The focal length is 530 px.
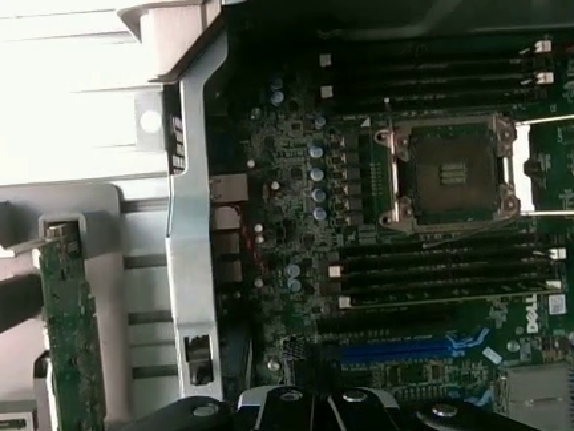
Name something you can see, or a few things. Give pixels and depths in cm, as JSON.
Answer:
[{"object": "processor socket", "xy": [449, 174], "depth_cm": 35.2}, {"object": "silver case wall", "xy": [191, 226], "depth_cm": 20.5}, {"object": "gpu", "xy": [72, 334], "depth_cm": 31.3}, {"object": "motherboard", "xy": [310, 214], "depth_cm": 35.2}]

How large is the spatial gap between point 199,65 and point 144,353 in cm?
23.6

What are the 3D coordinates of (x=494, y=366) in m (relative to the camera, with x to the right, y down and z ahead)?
(0.143, 0.104, 0.361)

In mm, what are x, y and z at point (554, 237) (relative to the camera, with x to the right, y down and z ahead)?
(178, 14, 347)

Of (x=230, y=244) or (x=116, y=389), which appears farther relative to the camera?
(x=116, y=389)

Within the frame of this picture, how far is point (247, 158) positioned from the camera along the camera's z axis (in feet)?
1.147

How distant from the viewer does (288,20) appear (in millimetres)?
291

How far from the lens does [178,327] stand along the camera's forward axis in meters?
0.204

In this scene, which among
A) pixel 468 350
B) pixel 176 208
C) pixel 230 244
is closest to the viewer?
pixel 176 208

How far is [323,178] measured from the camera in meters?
0.350

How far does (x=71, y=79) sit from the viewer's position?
364 mm

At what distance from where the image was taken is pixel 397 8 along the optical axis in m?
0.288

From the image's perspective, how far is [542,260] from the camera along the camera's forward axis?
353 millimetres

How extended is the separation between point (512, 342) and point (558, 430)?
67 mm

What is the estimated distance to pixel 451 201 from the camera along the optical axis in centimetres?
35.2

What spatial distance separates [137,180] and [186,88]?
0.554 feet

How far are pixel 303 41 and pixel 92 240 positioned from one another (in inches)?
7.32

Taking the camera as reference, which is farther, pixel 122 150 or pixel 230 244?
pixel 122 150
